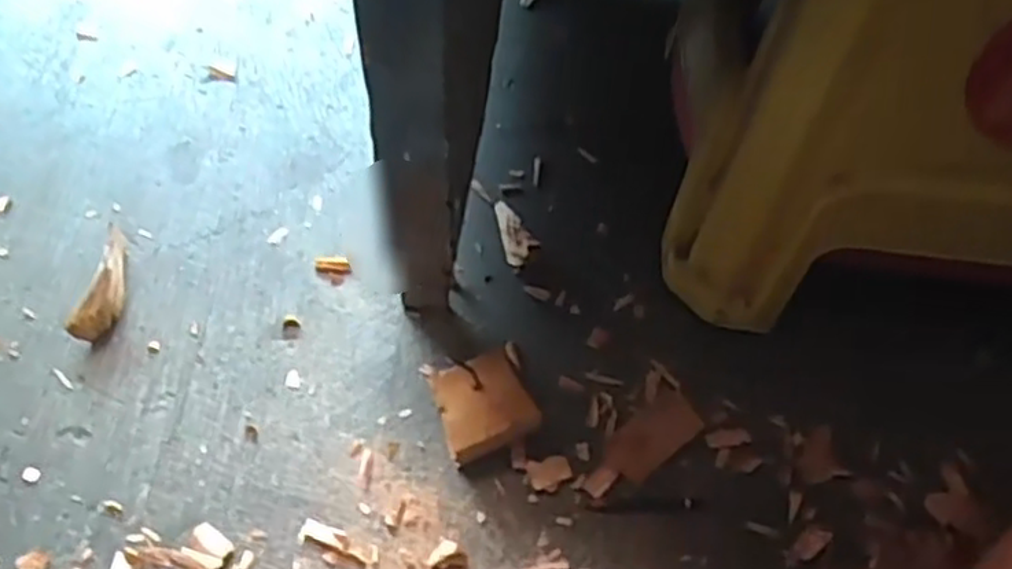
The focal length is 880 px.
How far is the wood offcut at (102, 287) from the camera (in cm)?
70.2
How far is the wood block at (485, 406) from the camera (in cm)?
63.6
